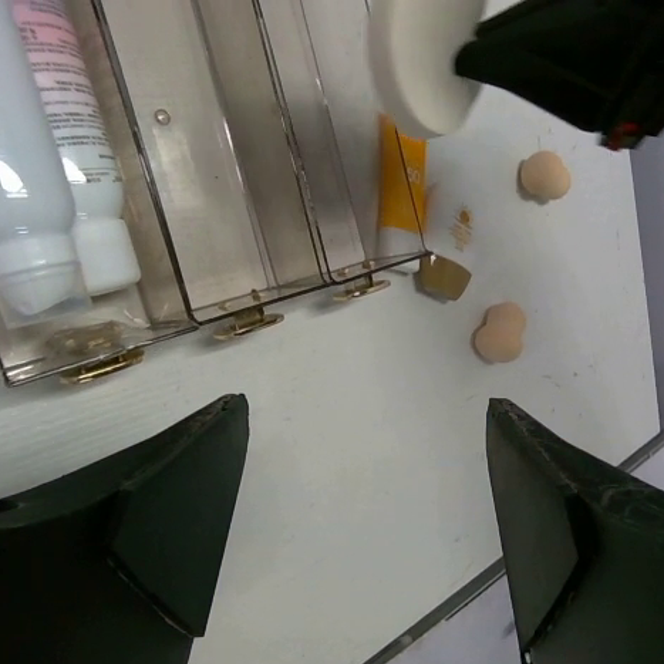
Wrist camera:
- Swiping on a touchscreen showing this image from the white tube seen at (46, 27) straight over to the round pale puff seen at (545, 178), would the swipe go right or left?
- right
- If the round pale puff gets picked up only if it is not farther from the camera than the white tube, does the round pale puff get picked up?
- no
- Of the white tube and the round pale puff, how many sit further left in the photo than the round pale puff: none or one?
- one
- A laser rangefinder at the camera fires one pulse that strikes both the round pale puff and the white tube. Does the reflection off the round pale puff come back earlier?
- no
